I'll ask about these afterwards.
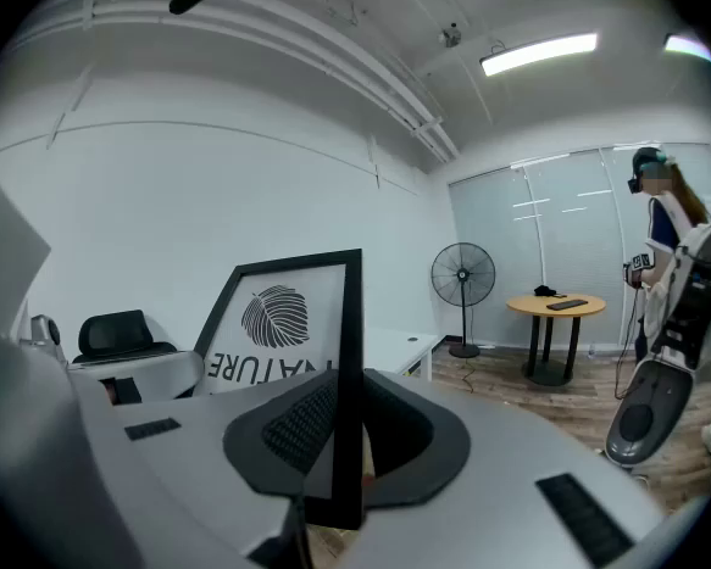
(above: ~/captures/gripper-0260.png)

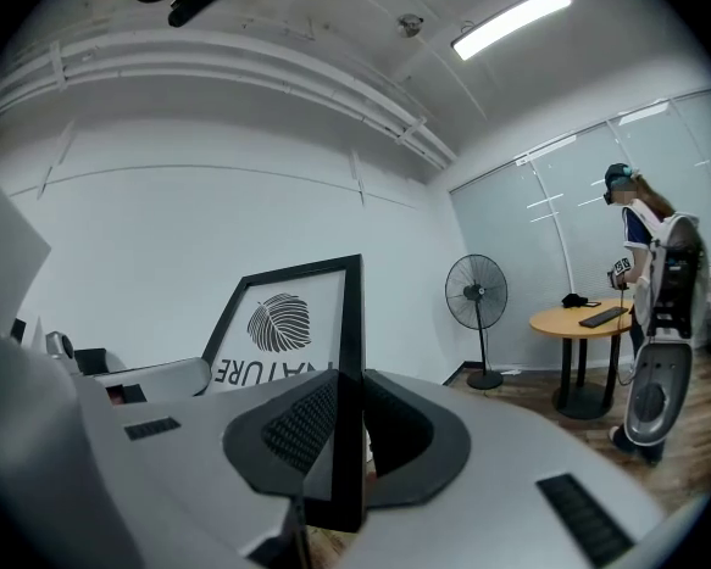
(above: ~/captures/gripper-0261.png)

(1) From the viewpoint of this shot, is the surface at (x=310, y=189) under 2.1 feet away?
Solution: no
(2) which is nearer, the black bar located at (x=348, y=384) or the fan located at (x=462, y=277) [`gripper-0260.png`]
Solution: the black bar
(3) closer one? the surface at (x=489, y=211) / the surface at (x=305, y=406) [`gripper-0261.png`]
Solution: the surface at (x=305, y=406)
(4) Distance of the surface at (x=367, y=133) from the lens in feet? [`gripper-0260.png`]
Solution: 5.3 feet
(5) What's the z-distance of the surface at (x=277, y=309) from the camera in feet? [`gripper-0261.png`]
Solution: 0.5 feet
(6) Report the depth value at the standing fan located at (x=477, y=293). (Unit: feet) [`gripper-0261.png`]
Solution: 5.8 feet
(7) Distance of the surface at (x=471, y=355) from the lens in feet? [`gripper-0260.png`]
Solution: 6.9 feet
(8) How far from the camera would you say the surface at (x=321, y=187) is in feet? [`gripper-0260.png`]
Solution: 4.0 feet
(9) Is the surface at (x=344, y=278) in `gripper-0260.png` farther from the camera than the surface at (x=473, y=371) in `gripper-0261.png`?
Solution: no
